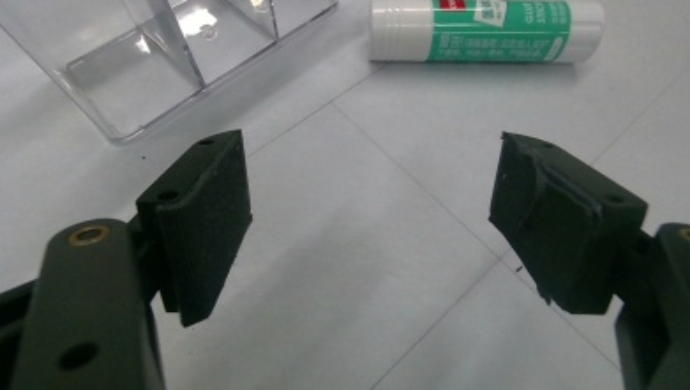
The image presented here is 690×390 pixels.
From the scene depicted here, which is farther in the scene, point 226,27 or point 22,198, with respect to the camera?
point 226,27

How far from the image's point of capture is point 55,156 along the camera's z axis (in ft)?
0.497

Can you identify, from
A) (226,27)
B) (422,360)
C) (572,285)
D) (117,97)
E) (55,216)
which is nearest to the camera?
(572,285)

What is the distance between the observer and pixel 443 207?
5.59 inches

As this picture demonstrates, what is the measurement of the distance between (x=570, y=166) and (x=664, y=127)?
0.111 m

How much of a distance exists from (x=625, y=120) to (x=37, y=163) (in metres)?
0.240

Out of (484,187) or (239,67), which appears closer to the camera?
(484,187)

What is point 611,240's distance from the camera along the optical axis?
0.073 m

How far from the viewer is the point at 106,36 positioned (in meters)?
0.183

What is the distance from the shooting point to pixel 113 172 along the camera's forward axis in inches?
5.84

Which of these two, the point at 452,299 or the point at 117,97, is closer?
the point at 452,299

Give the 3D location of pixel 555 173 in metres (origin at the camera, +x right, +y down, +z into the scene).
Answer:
(0.046, -0.005, 0.083)

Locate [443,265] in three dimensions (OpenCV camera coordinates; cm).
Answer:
(3.4, 2.4, 13.2)

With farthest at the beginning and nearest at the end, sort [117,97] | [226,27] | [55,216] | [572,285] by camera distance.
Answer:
[226,27] → [117,97] → [55,216] → [572,285]

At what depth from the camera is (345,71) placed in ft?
0.567

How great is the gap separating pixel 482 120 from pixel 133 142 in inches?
5.67

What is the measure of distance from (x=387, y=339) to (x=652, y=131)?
0.458 feet

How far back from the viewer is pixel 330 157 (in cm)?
15.2

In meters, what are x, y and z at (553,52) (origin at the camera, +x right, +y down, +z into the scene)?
(0.088, -0.061, 0.161)

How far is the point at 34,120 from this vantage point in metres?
0.160

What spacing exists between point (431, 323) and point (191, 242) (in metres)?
0.081

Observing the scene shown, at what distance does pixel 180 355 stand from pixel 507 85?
16.5cm

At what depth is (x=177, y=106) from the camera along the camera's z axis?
16.3cm
